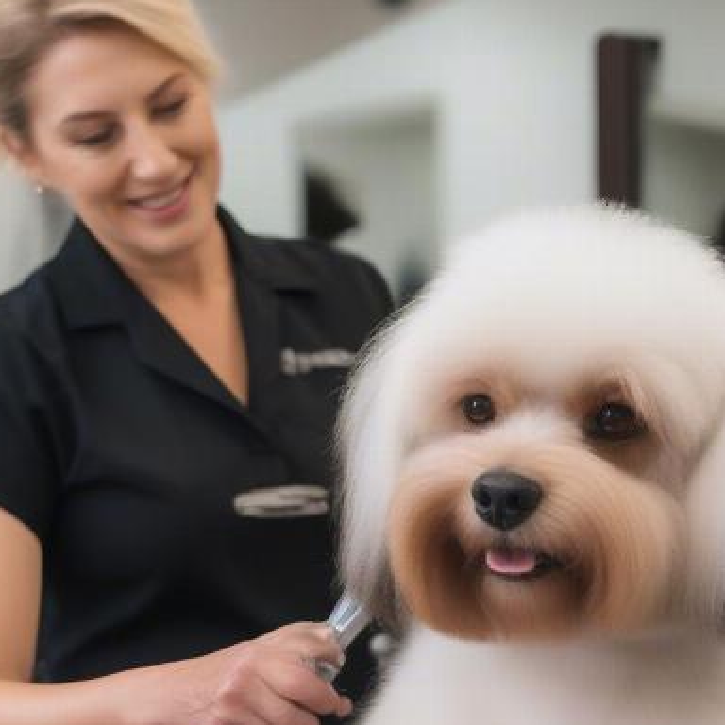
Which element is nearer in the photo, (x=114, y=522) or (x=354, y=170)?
(x=114, y=522)

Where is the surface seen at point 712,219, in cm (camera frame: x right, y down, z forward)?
(51, -21, 238)

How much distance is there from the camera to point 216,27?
3162 mm

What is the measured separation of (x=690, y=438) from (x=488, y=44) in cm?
191

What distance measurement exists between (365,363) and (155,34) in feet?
1.55

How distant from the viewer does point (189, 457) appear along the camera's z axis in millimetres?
1378

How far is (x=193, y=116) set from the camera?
1.49 meters

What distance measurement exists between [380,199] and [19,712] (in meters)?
1.75

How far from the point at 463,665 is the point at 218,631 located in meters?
0.41

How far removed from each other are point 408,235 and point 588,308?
183 cm

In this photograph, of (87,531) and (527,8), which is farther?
(527,8)

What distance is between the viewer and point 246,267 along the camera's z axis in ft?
5.03

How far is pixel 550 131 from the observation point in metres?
2.60

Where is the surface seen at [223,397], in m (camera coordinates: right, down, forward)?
(-0.12, 0.03, 1.41)

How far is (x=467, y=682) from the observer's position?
3.33 feet

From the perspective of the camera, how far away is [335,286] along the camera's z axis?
1.59m

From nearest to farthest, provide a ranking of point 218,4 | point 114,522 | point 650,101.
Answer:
1. point 114,522
2. point 650,101
3. point 218,4

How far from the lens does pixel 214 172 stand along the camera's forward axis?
1504 millimetres

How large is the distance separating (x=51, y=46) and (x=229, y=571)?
1.60 ft

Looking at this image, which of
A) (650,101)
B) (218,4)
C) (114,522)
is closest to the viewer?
(114,522)

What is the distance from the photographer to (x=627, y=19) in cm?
255

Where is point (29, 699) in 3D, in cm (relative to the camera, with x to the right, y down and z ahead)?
(-24, 24, 118)
